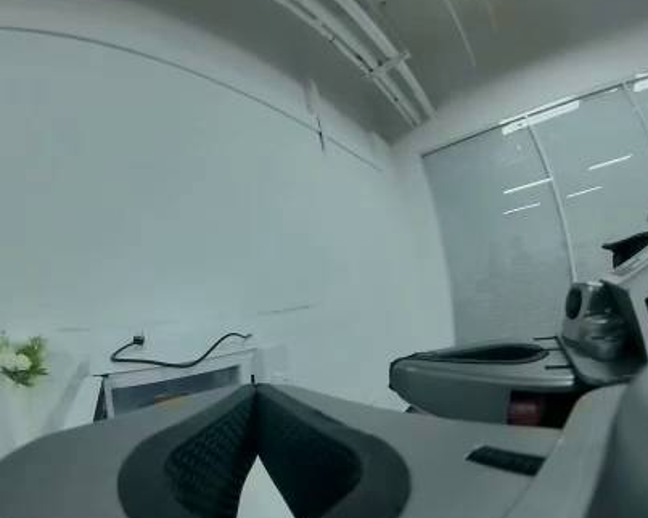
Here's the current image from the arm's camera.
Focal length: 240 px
Depth estimate for pixel column 330, row 354, please.
1.27 m.

Give the 3D distance separating pixel column 217, row 380 and pixel column 457, row 226.
2.61 m.

Pixel column 217, row 380 and pixel column 457, row 226: which one is nearer to the camera?
Pixel column 217, row 380.

depth of pixel column 401, row 69
1.80 m.

If you stretched a string from pixel column 418, row 283 straight to pixel column 401, row 69, how long would it be?
2.01 m.

Give me the depth of pixel column 418, row 283.
2.58 m.

